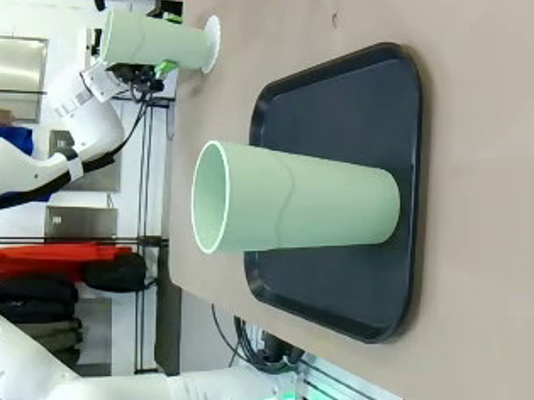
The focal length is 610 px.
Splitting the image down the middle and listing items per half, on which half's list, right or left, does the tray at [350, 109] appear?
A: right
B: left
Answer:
A: right
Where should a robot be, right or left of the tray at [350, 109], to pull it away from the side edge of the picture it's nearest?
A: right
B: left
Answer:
B: left
